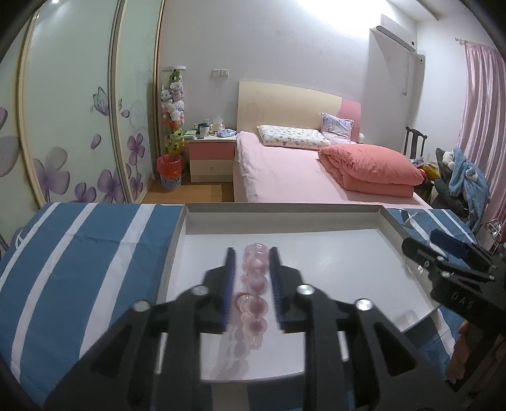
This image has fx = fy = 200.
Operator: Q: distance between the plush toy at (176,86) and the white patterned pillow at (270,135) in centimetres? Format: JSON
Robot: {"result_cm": 101.6}
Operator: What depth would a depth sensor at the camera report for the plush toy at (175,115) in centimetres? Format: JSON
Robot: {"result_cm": 160.3}
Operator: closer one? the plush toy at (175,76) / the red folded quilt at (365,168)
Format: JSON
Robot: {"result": "red folded quilt"}
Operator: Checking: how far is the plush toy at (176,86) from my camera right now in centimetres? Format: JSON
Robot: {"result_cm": 146.9}
